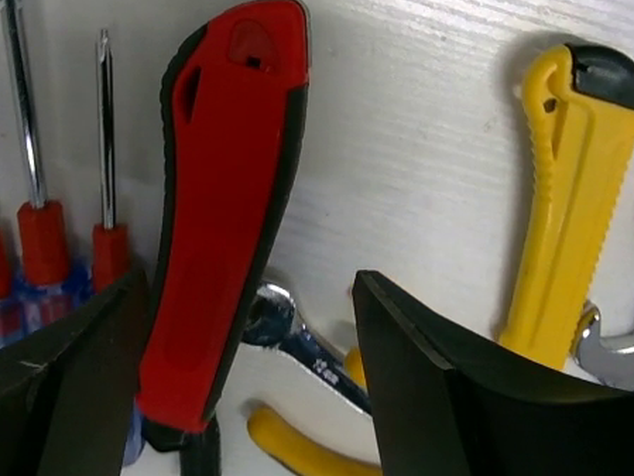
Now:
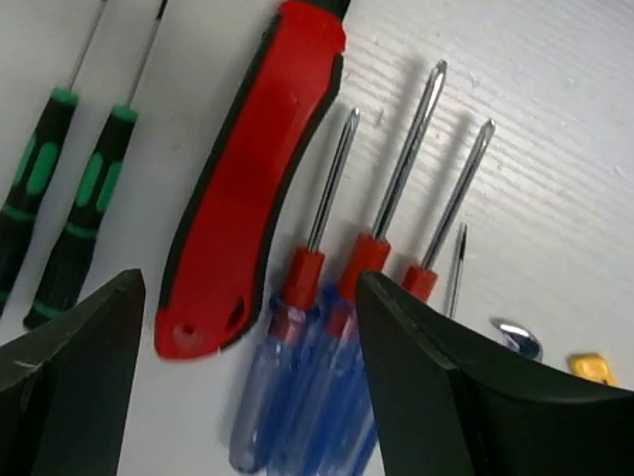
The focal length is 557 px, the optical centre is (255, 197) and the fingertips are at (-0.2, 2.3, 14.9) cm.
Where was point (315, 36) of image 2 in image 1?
out of view
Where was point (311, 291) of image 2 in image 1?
out of view
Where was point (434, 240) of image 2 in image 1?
[109, 187]
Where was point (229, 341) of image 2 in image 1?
out of view
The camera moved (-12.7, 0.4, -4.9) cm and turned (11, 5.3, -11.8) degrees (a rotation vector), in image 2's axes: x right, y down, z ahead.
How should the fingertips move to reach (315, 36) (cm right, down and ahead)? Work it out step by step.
Same point in image 1: out of view, so can't triangulate
Estimated depth: about 18.8 cm
Right of the camera = (x - centre x) * depth / focal length = (315 - 255) * 18.8 / 557 = 2.0 cm
Down from the camera = (y - centre y) * depth / focal length = (36 - 197) * 18.8 / 557 = -5.4 cm
Offset = (right, down, depth) - fingertips = (2.0, -5.4, 18.8) - (-0.2, 2.3, 14.9) = (2.2, -7.7, 3.9) cm
Would closing now pinch that exact spot? no
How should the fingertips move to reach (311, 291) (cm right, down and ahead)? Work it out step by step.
Same point in image 1: out of view, so can't triangulate
Estimated depth: about 21.3 cm
Right of the camera = (x - centre x) * depth / focal length = (311 - 255) * 21.3 / 557 = 2.1 cm
Down from the camera = (y - centre y) * depth / focal length = (291 - 197) * 21.3 / 557 = 3.6 cm
Offset = (right, down, depth) - fingertips = (2.1, 3.6, 21.3) - (-0.2, 2.3, 14.9) = (2.3, 1.3, 6.4) cm
Would closing now pinch that exact spot? no
